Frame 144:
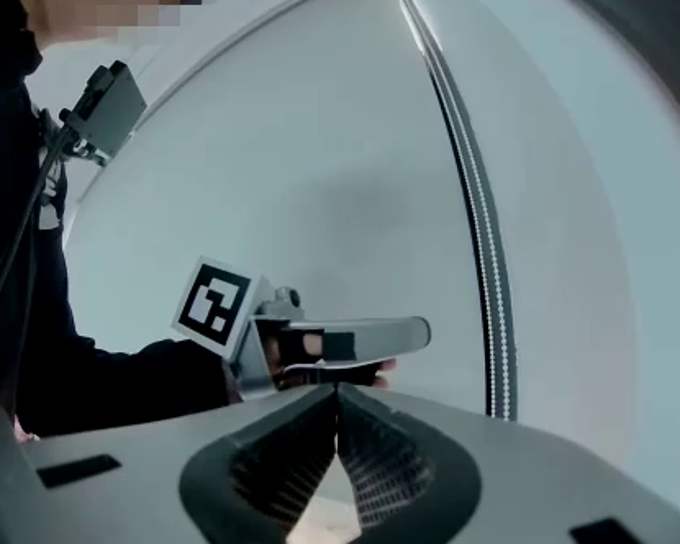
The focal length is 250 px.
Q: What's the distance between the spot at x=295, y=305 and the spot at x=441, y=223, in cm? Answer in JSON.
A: {"result_cm": 26.6}
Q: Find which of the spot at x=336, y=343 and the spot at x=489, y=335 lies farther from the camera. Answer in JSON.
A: {"result": "spot at x=489, y=335"}
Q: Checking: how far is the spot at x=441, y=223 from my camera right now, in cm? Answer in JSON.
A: {"result_cm": 36.9}
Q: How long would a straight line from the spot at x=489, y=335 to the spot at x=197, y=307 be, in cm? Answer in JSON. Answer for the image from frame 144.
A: {"result_cm": 33.9}
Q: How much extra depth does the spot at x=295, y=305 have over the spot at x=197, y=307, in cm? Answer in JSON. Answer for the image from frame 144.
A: {"result_cm": 5.8}
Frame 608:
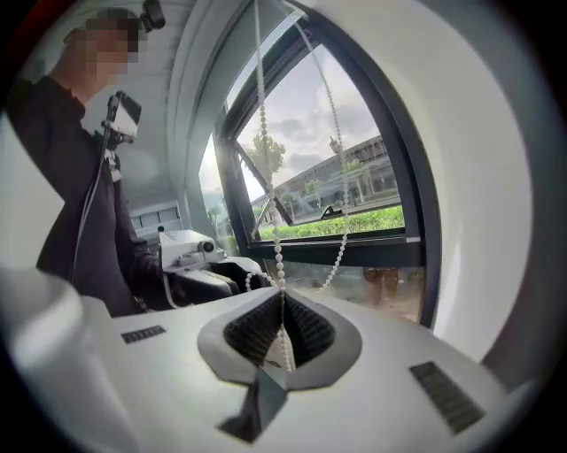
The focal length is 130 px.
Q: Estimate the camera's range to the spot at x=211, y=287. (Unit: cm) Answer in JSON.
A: {"result_cm": 11.3}
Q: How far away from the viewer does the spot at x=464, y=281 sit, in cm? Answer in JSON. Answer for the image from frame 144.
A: {"result_cm": 34.2}
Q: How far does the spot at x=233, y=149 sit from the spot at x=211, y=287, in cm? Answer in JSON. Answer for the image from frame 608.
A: {"result_cm": 97.3}
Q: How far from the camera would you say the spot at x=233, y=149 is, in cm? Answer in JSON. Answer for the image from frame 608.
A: {"result_cm": 83.6}
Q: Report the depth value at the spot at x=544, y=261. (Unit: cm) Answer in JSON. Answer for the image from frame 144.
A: {"result_cm": 27.6}
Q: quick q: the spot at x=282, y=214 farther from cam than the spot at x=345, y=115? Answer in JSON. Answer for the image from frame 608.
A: {"result": true}
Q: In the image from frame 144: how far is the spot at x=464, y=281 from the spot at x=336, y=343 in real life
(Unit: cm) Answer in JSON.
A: {"result_cm": 25.4}
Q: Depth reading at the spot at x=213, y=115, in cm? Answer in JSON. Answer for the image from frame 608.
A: {"result_cm": 75.8}
